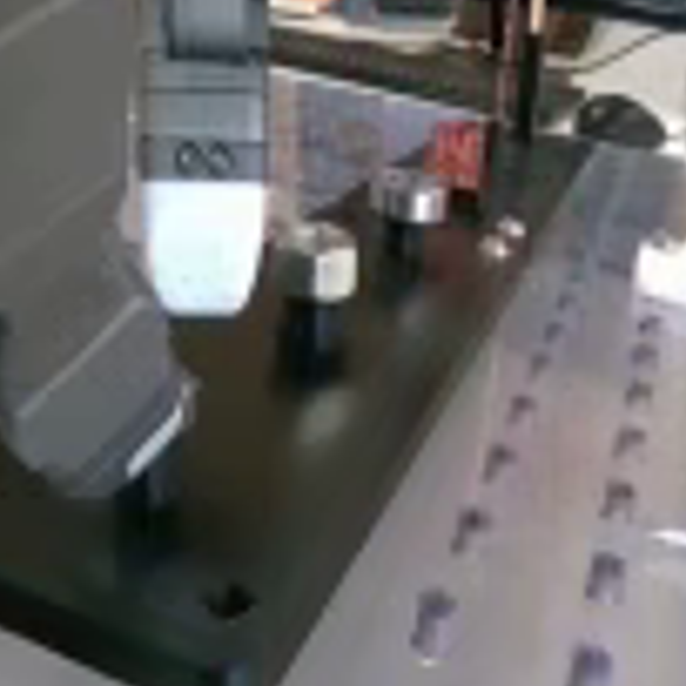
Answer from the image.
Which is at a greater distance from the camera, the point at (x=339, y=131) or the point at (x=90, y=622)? Farther: the point at (x=339, y=131)
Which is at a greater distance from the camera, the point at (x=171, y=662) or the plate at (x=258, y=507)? Farther: the plate at (x=258, y=507)
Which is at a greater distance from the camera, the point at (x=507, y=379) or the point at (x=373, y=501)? Farther: the point at (x=507, y=379)
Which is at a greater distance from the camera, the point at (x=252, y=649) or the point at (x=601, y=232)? Farther: the point at (x=601, y=232)
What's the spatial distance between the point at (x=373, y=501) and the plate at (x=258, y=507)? Around 20 mm, point to point.
